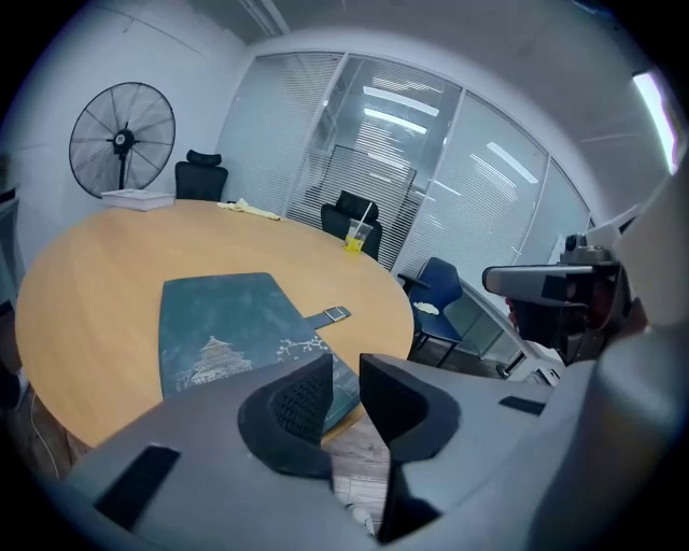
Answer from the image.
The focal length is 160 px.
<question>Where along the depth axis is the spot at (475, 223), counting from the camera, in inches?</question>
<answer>44.5</answer>
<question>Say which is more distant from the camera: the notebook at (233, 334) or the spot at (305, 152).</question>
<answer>spot at (305, 152)</answer>
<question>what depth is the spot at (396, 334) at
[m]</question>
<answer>0.242</answer>
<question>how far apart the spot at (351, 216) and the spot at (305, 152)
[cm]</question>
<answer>72.9</answer>
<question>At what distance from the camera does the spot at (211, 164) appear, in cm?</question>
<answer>110.8</answer>
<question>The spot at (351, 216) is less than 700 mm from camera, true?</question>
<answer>no</answer>
